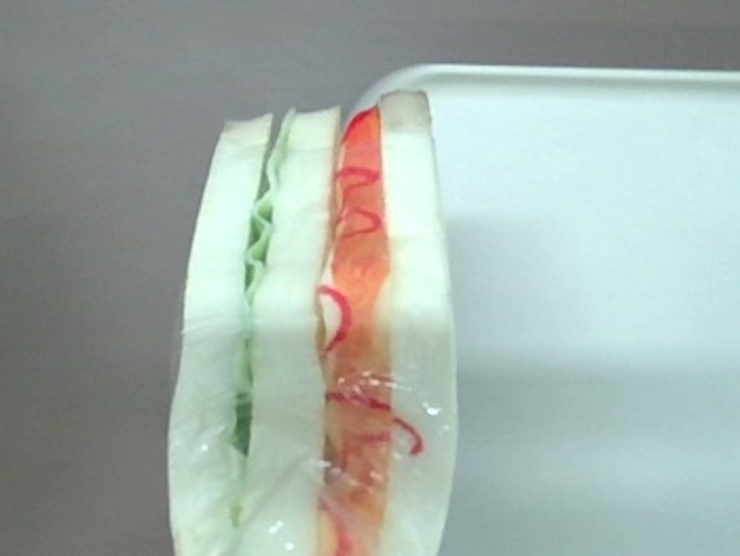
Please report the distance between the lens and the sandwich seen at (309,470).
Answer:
about 13.0 centimetres
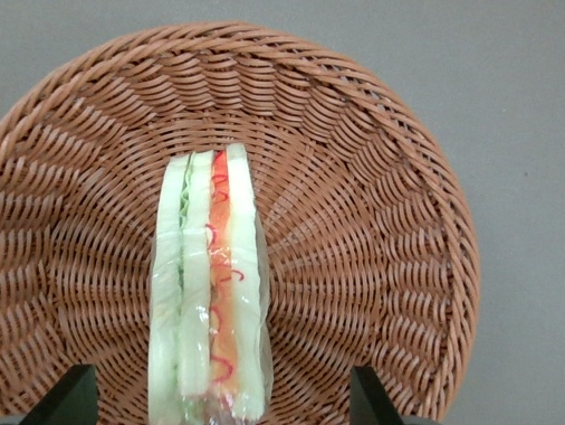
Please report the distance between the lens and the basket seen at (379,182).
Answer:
about 26.4 centimetres
